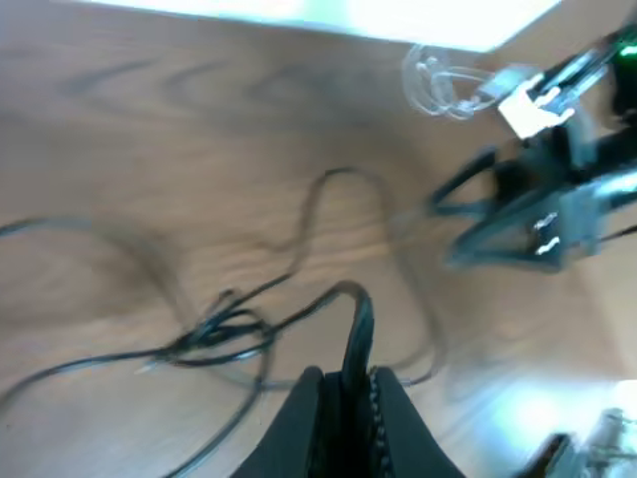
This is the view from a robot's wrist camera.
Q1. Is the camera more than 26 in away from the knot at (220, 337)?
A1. No.

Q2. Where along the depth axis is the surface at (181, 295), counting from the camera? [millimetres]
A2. 414

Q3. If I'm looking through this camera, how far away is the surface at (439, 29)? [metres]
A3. 0.802

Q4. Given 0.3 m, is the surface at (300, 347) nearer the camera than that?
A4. No.

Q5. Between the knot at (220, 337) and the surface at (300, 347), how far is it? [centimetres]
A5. 9.0

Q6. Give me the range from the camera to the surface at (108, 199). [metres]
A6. 0.403

